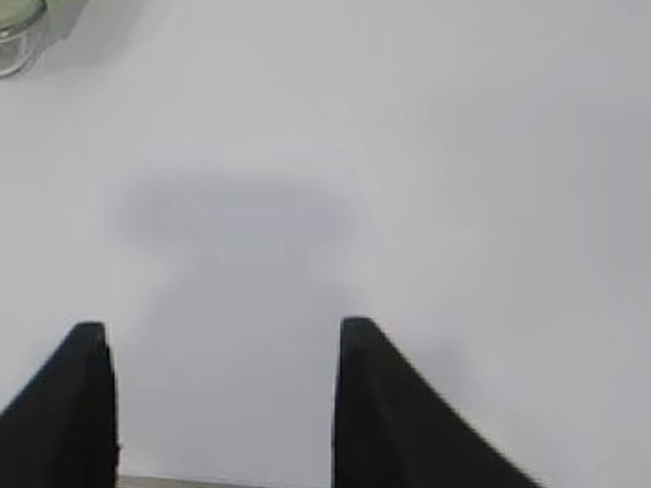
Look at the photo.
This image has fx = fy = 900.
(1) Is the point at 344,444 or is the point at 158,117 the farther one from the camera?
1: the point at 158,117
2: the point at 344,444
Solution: 1
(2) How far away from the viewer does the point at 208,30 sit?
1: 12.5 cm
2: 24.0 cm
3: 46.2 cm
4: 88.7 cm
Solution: 3
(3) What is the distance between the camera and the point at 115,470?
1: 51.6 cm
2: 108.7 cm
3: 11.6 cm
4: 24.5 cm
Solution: 3
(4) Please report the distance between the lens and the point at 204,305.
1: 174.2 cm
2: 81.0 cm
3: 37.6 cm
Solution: 3
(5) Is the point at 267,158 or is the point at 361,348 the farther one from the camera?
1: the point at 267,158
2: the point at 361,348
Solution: 1
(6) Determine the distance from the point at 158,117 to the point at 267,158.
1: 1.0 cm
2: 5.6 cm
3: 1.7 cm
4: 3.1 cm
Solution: 2
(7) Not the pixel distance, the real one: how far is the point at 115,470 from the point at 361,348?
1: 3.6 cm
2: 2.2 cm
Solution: 1
